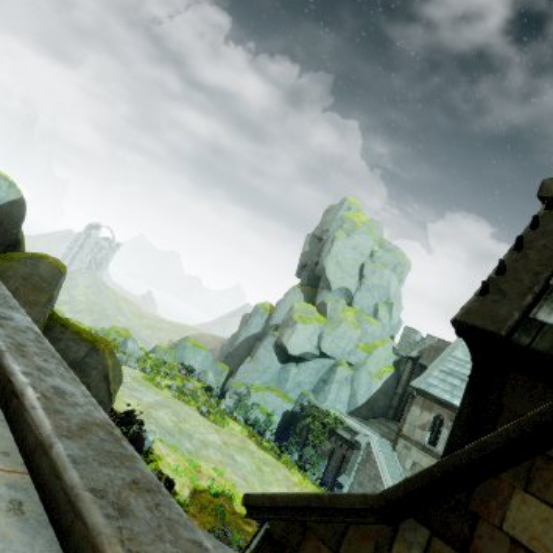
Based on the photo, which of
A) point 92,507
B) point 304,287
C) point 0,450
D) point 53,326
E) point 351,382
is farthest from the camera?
point 304,287

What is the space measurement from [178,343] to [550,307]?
36.3 m

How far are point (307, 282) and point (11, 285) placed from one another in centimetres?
3304

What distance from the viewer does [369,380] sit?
3821 centimetres

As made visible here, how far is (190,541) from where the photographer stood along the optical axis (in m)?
2.76

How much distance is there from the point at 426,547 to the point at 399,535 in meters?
0.33

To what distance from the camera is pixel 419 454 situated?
32.2m

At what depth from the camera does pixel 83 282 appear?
78633 millimetres

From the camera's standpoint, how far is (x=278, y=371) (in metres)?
39.1

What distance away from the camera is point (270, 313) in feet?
150

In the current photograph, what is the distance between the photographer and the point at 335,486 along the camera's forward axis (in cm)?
3258

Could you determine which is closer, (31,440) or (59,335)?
(31,440)

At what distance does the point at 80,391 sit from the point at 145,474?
1.22 meters

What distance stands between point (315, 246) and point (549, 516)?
47587mm

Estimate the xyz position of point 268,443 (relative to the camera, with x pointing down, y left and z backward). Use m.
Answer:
(9.36, 0.29, -31.43)

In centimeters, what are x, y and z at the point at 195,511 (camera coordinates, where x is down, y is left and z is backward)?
(811, 277, -1981)

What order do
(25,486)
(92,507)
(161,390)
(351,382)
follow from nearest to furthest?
(92,507) → (25,486) → (161,390) → (351,382)

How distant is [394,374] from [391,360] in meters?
1.30

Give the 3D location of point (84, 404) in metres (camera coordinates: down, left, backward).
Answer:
(0.88, 1.38, -3.97)

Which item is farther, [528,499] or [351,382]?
[351,382]

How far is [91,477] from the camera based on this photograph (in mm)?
2897

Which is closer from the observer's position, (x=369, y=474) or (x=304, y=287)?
(x=369, y=474)

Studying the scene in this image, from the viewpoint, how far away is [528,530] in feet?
17.1
